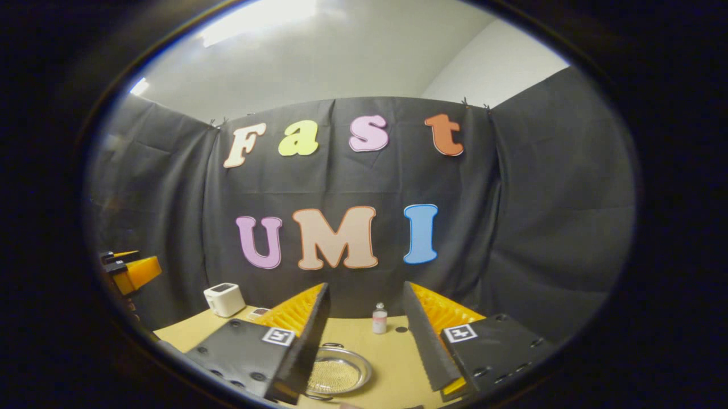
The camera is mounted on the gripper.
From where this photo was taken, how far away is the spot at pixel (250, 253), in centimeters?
74.1 centimeters, roughly.
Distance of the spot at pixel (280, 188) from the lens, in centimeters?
Its depth is about 77.9 centimeters.
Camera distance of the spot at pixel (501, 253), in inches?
The camera is 27.5 inches from the spot at pixel (501, 253).
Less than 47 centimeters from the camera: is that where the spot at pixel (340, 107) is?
no
